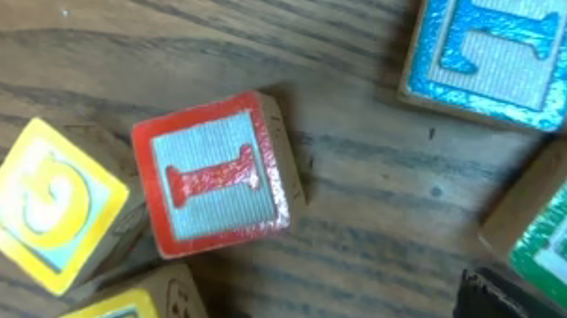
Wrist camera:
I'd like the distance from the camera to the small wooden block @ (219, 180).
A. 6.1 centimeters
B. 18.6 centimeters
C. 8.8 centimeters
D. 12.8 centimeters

D

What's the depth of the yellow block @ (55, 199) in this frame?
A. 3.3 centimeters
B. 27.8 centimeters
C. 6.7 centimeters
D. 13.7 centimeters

D

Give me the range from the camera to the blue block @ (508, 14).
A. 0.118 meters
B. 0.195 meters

A

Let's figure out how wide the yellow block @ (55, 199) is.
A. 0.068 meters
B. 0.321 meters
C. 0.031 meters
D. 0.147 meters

C

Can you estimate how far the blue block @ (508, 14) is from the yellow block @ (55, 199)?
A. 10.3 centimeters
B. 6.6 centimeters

A

